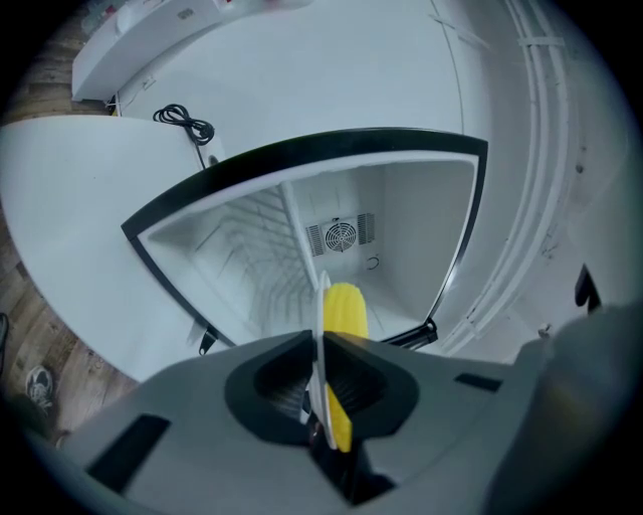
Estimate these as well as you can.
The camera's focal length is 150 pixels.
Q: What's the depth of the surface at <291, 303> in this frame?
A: 45.3 centimetres
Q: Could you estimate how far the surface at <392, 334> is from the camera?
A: 32.4 centimetres
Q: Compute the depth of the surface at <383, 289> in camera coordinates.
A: 43.2 centimetres
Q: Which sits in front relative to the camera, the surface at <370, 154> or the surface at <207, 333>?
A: The surface at <370, 154>
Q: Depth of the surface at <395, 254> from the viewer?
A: 38.3 centimetres
